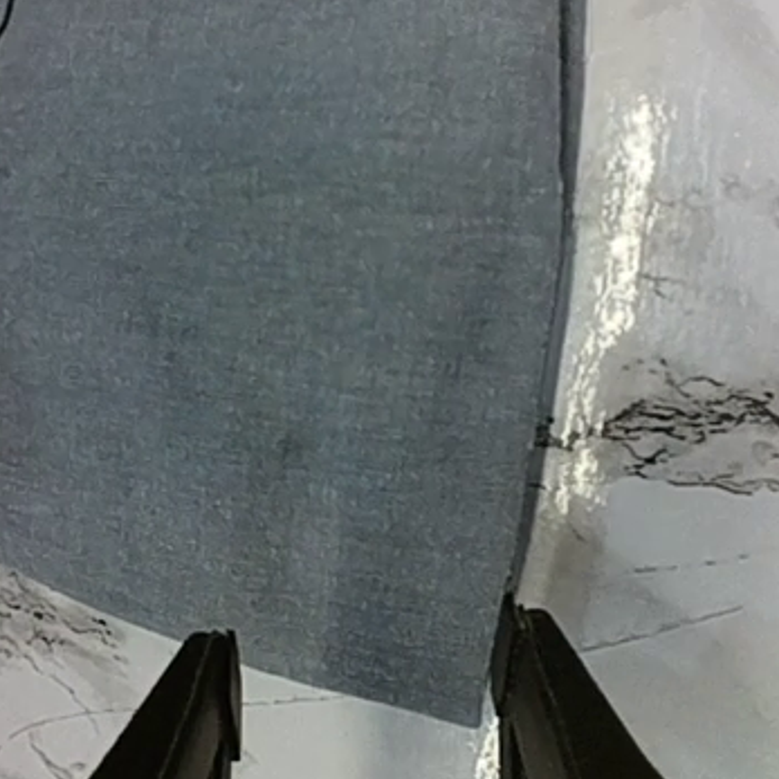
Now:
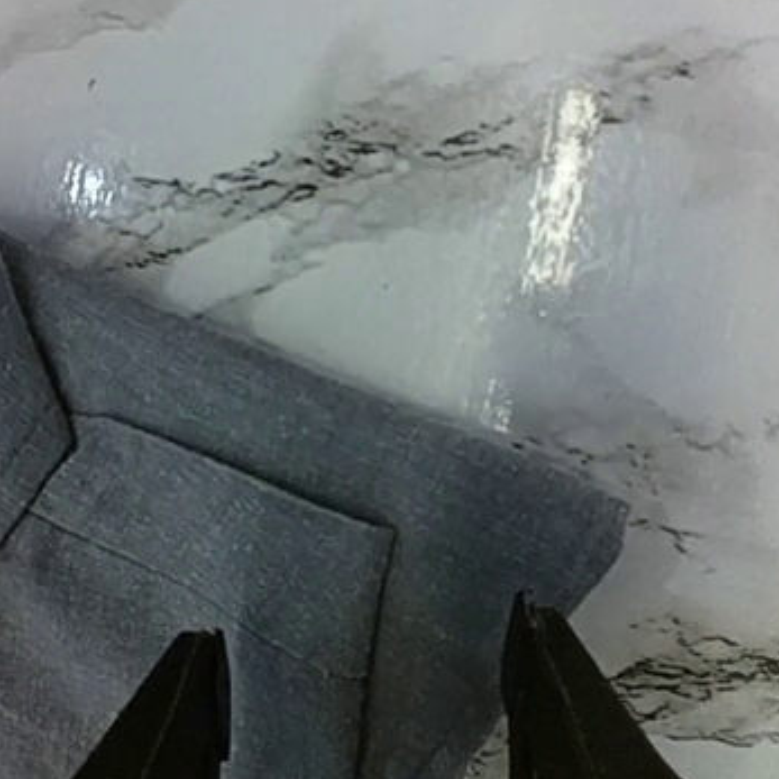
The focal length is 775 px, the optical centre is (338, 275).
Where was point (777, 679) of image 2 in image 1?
[766, 421]
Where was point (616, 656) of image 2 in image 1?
[612, 398]
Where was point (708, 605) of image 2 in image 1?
[690, 345]
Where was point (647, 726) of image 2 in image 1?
[649, 468]
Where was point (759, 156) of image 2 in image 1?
out of view
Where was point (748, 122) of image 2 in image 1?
out of view
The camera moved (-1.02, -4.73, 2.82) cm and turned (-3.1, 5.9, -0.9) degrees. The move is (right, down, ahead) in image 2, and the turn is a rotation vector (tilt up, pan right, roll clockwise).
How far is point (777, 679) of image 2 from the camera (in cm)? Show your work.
In image 1: (766, 421)
Lens distortion: too large to triangulate
Depth by eye ≈ 10.3 cm
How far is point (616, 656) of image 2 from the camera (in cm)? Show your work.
In image 1: (612, 398)
Lens distortion: too large to triangulate
Depth by eye ≈ 11.2 cm
